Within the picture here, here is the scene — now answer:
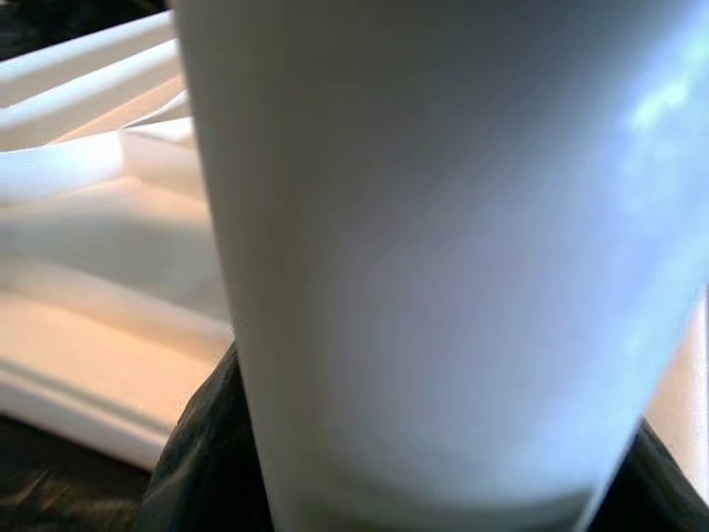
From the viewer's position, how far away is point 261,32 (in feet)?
0.143

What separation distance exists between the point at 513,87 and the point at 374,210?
18mm

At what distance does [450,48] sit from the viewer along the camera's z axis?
1.66 inches

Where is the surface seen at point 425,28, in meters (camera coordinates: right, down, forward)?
(0.007, -0.022, 0.042)

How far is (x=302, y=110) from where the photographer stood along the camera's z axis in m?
0.046

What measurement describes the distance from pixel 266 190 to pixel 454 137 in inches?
0.81

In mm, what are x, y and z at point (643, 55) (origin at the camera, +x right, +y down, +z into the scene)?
(27, -19, 41)

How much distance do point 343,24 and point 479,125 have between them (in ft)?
0.053

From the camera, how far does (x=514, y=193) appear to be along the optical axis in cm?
4.6

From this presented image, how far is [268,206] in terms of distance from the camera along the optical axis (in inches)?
1.95

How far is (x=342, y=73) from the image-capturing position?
0.044m

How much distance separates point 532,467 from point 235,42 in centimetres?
5.8

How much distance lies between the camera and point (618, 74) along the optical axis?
0.137 feet

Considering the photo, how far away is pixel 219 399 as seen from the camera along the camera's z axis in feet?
0.211

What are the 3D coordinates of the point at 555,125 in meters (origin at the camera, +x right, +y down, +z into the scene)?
(0.020, -0.013, 0.043)

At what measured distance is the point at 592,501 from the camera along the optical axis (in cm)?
6.0
